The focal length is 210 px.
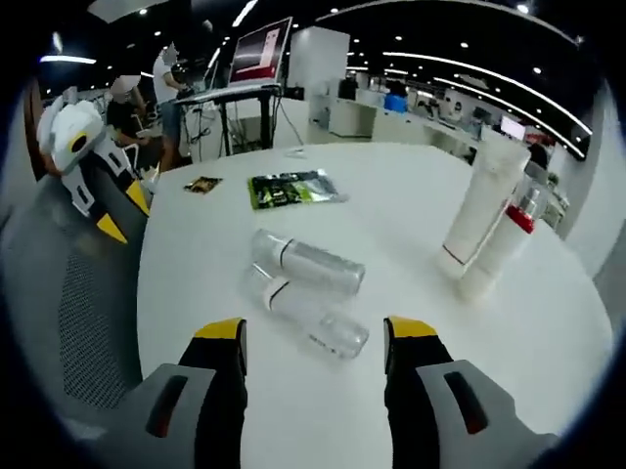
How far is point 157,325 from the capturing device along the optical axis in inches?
5.73

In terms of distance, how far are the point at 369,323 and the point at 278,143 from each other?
2.08m

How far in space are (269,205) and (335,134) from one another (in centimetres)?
374.6

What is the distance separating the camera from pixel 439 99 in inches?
155.37

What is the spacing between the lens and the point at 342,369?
0.14m

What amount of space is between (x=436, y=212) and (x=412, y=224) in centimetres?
9.1

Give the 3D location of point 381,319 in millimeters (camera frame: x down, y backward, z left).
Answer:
(89, -184, -67)

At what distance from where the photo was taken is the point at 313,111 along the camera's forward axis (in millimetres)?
4021

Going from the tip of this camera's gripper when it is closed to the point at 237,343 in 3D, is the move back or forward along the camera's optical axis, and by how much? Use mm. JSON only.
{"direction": "back", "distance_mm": 49}

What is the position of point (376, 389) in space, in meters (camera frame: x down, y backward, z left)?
(0.134, -0.130, -0.051)

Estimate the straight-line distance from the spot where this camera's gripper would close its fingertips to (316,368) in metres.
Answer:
0.06

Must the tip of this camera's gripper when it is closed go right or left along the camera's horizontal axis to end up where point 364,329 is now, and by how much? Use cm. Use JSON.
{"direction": "right", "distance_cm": 2.9}

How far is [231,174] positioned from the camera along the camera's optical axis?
39.2 centimetres

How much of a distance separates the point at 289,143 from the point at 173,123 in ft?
4.41

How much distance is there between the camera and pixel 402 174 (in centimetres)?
48.4

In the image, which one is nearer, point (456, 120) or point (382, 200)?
point (382, 200)

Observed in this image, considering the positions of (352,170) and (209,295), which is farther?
(352,170)

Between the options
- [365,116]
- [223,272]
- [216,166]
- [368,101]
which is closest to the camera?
[223,272]

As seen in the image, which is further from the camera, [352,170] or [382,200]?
[352,170]

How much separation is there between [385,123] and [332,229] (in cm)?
286.1

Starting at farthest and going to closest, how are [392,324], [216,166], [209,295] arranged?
[216,166] → [209,295] → [392,324]

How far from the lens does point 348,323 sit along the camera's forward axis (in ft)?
0.50

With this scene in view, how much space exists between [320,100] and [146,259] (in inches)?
178.40

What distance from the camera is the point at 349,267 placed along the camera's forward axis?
194 millimetres

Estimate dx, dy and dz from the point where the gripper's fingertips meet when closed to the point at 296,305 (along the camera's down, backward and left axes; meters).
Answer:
(0.006, -0.035, 0.026)

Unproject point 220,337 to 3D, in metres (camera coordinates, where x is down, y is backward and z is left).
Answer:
(0.050, -0.080, 0.044)

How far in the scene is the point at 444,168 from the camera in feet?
1.99
